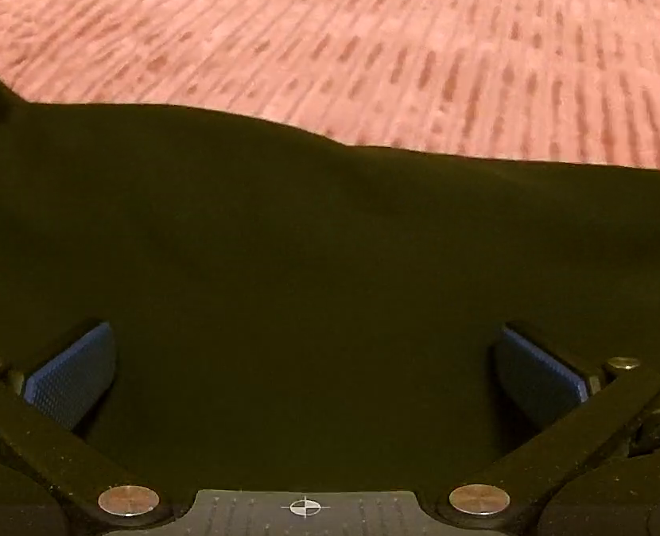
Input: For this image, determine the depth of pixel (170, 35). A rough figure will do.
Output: 265 millimetres
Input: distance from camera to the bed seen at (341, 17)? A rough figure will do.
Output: 290 millimetres
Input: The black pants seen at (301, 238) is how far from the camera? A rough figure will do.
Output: 173 millimetres
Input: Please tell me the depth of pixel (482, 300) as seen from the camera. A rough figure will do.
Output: 166 millimetres
